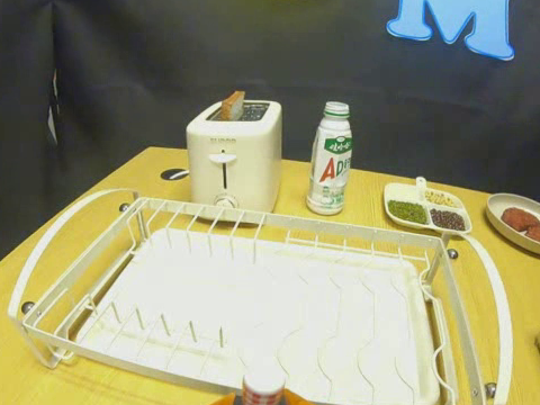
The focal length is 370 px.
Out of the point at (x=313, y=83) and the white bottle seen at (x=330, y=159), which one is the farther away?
The point at (x=313, y=83).

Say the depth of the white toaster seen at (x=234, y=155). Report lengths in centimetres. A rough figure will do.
~48 cm.

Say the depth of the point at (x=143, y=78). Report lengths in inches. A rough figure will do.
~34 in.

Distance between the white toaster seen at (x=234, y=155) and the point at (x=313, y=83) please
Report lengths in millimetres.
~461 mm.

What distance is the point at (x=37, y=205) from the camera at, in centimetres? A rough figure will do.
~87 cm.

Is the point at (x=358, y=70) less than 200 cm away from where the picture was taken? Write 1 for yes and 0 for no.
1

